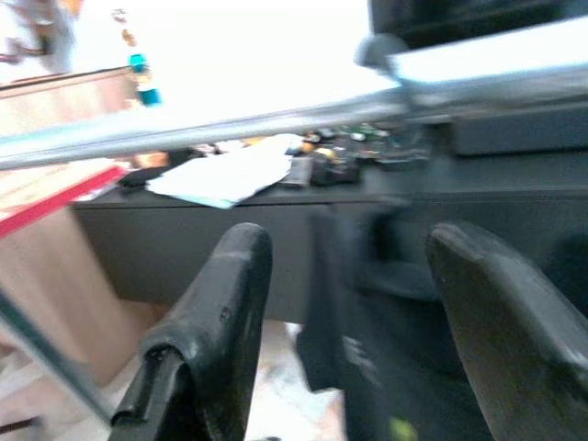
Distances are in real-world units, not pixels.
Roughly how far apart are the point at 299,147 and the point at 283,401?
2.235 ft

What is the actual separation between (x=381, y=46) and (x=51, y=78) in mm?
1188

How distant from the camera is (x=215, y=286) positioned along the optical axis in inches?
2.62

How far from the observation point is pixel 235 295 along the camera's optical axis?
0.216ft

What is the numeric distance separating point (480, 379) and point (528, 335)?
22 mm

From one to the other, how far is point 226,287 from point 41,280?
116.3 centimetres

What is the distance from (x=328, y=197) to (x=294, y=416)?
584 mm

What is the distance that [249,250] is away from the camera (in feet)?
0.262

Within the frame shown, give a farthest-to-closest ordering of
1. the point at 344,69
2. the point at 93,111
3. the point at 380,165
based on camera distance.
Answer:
the point at 93,111, the point at 380,165, the point at 344,69

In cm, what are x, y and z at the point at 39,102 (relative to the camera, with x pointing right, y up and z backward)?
(-68.8, 30.3, -98.2)

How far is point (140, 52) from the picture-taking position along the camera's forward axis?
1192 mm

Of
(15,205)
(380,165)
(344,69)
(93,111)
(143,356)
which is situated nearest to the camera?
(143,356)

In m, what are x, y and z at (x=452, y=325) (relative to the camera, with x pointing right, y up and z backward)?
(0.039, -0.028, -0.091)

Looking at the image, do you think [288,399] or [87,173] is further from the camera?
[288,399]

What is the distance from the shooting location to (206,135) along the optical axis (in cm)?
15.6

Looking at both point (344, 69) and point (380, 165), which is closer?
point (344, 69)

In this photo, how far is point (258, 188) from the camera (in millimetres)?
803

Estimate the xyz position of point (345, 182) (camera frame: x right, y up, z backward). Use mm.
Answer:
(109, 69, -783)

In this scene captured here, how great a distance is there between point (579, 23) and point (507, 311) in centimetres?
8.2

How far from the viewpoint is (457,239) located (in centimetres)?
8.6

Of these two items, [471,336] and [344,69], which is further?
[344,69]

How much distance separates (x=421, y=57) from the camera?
0.370 ft

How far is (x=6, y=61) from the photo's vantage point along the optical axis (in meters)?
1.099
